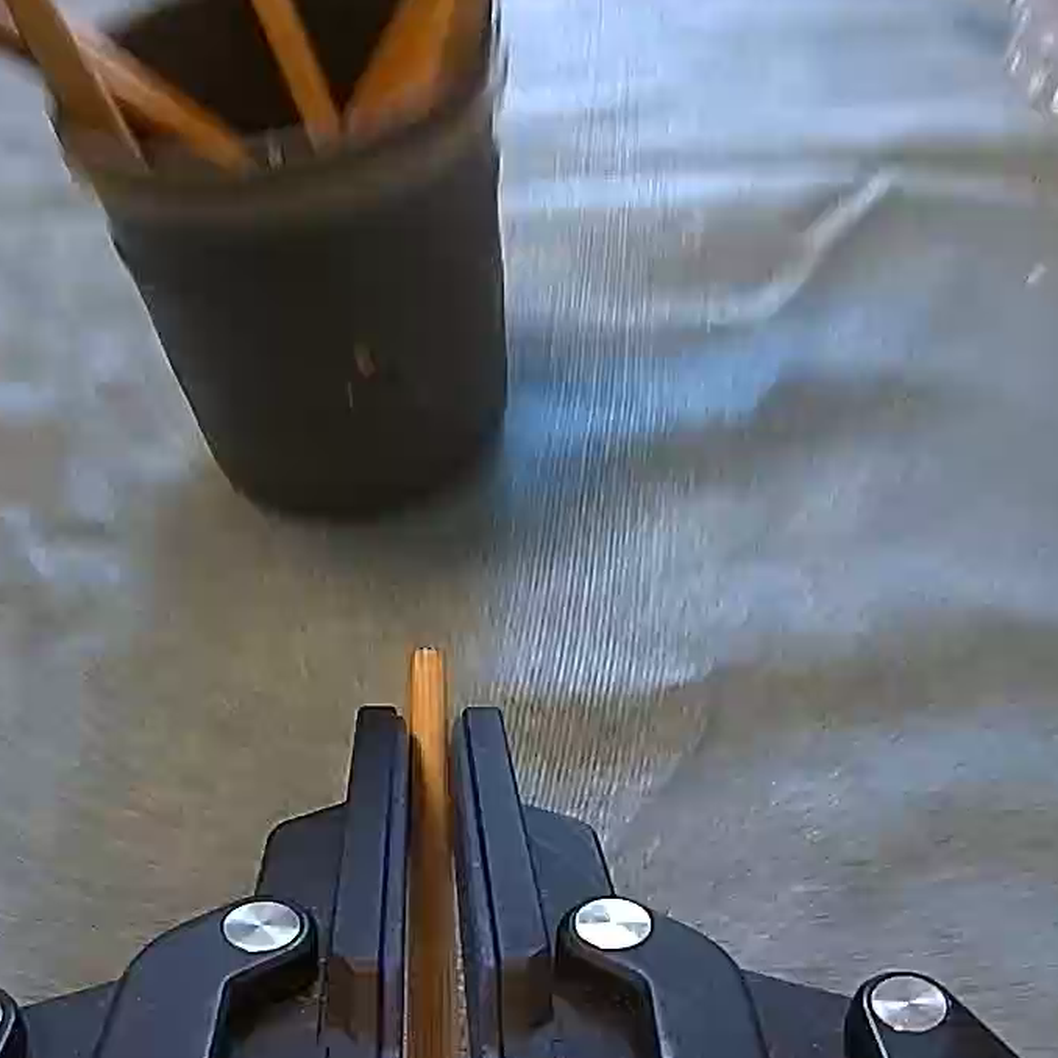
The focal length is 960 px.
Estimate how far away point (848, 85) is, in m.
0.30
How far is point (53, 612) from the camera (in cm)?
21.1
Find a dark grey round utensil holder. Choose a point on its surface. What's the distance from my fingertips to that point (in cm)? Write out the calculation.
Where the fingertips would meet: pixel (419, 750), depth ≈ 12.9 cm
Dark grey round utensil holder: pixel (330, 300), depth ≈ 16.1 cm
Forward = object depth - fingertip depth = 16.1 - 12.9 = 3.2 cm
Right of the fingertips ≈ -1.5 cm
Down from the fingertips ≈ -6.8 cm
Total distance = √(forward² + right² + down²) = √(3.2² + (-1.5)² + (-6.8)²) = 7.7 cm
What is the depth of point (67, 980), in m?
0.16
